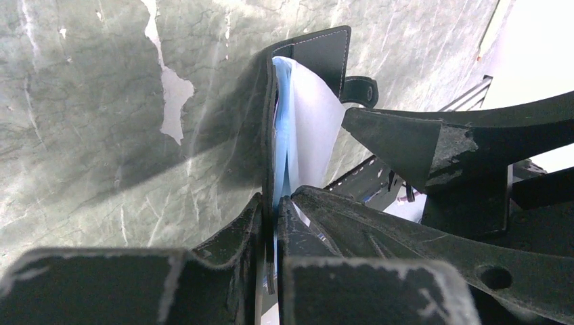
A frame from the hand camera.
Judging from the image, how far is the spot at pixel (532,197) from the spot at pixel (89,93) (centimetres)? Digits only.
21
Judging from the image, how far is the spot at pixel (164,137) from the spot at pixel (40,173) (centimetres)? Digits only.
5
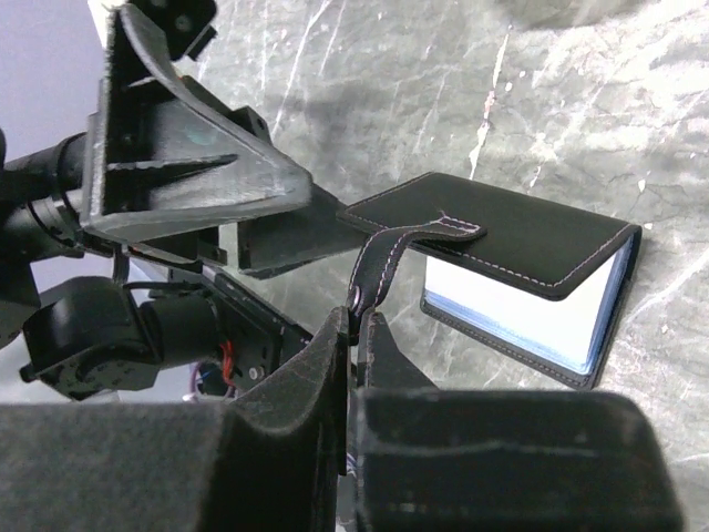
Judging from the image, how far is the spot at pixel (32,166) from the spot at pixel (650,336) (centimetres)? Digits only.
30
Judging from the image, how far is the spot at pixel (38,335) from the spot at pixel (576,111) (centimetres)? Digits only.
37
